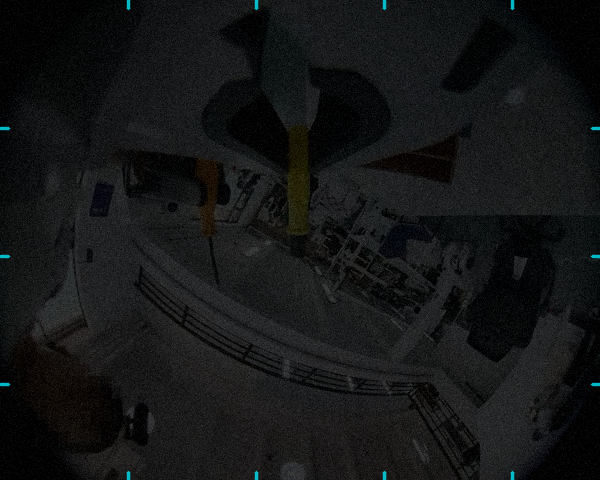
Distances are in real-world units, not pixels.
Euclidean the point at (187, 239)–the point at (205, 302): 2.1 m
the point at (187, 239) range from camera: 3.0 m
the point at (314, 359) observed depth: 1.8 m
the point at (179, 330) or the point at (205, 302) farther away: The point at (179, 330)
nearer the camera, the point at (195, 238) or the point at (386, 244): The point at (386, 244)
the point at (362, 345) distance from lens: 2.7 m
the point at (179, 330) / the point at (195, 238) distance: 2.3 m
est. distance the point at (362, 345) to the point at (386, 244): 2.7 m
